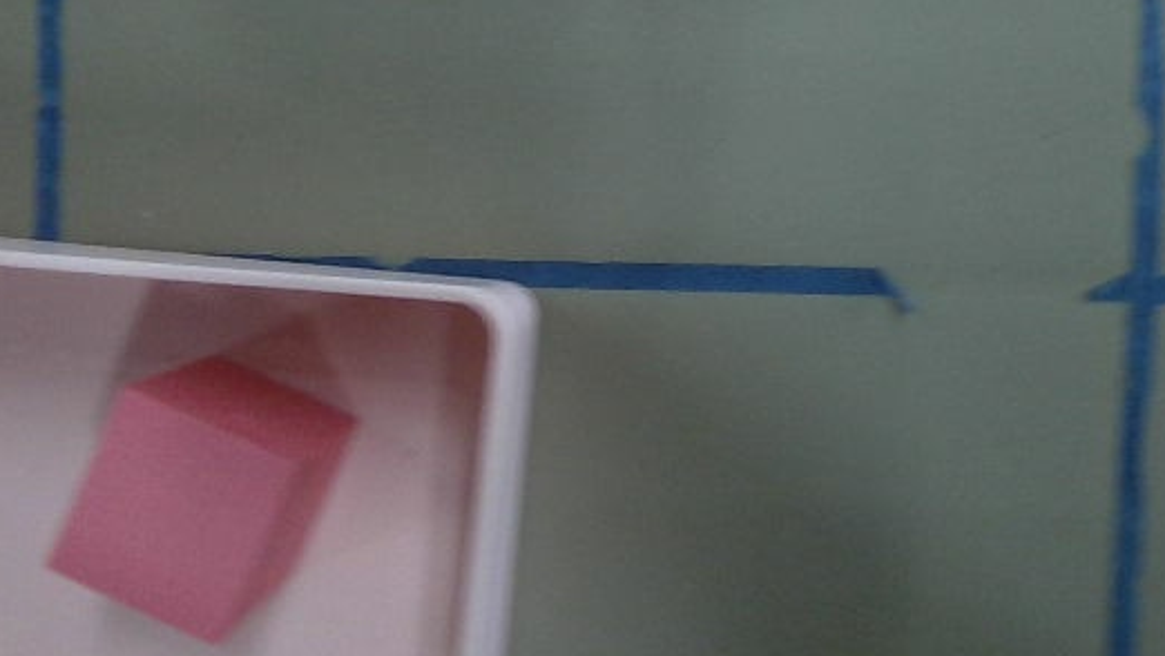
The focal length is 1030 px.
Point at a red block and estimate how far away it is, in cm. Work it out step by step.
Location: (215, 460)
Endpoints: (148, 612), (253, 373)
Apparent span = √((253 − 148)² + (612 − 373)²) = 261 px
True span ≈ 8.2 cm
Distance from the camera = focal length × true span / apparent span = 1030 × 8.2 / 261 = 32.4 cm
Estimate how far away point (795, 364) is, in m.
0.36
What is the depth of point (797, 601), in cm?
36.6
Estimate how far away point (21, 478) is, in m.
0.38
